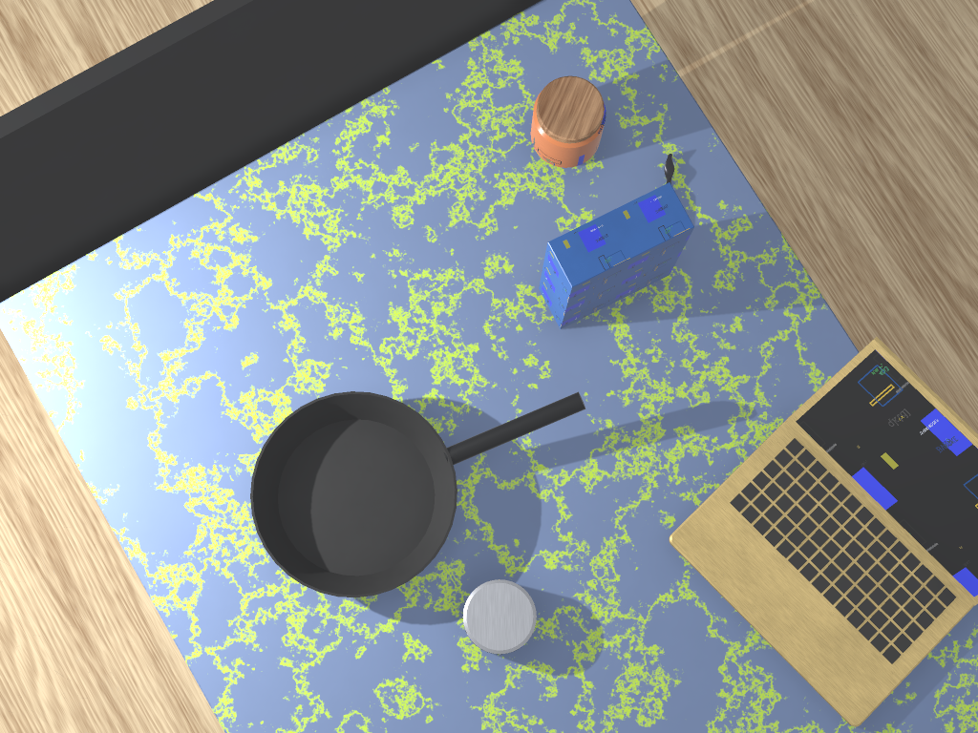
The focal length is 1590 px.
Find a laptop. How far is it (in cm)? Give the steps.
Pixel: (849, 532)
Endpoints: (761, 634), (969, 426)
Span in pixels = √((969 - 761)² + (634 - 426)²) = 294 px
Real span ≈ 34.3 cm
Depth = focal length × real span / span in pixels = 1590 × 34.3 / 294 = 185.5 cm
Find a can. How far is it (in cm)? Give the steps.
Pixel: (499, 617)
Endpoints: (499, 579), (499, 653)
Span in pixels = 653 - 579 = 74 px
Real span ≈ 8.4 cm
Depth = focal length × real span / span in pixels = 1590 × 8.4 / 74 = 180.5 cm
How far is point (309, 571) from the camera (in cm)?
184.9
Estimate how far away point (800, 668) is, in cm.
184.5
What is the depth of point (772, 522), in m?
1.875
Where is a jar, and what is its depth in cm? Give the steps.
Pixel: (567, 121)
Endpoints: (561, 167), (574, 76)
Span in pixels = √((574 - 561)² + (167 - 76)²) = 92 px
Real span ≈ 11.6 cm
Depth = focal length × real span / span in pixels = 1590 × 11.6 / 92 = 200.5 cm
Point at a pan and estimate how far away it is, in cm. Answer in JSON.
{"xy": [366, 490], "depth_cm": 188.4}
